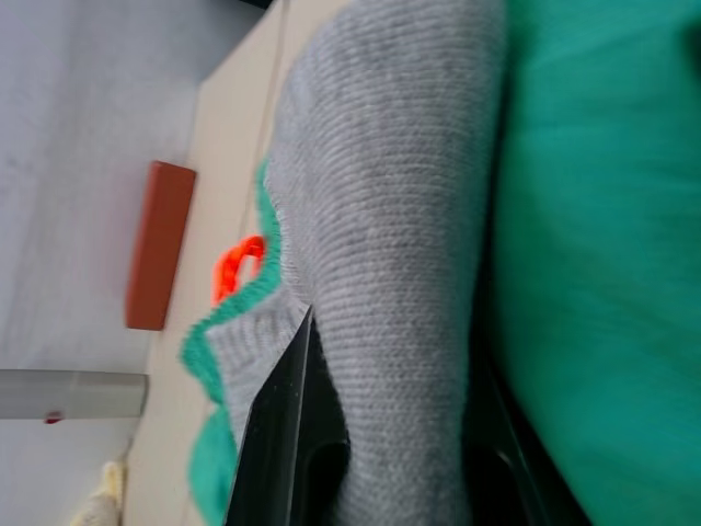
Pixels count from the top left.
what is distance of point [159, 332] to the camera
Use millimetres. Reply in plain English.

In this image, the depth of point [159, 332] is roughly 630mm.

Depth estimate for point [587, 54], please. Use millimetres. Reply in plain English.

The z-distance from the camera to point [587, 54] is 62mm.

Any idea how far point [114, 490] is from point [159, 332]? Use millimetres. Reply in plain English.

A straight line from point [114, 490] to point [159, 332] would be 266mm long.

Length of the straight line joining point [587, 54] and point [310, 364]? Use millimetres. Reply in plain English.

The actual distance between point [587, 54] and point [310, 364] is close to 61mm.

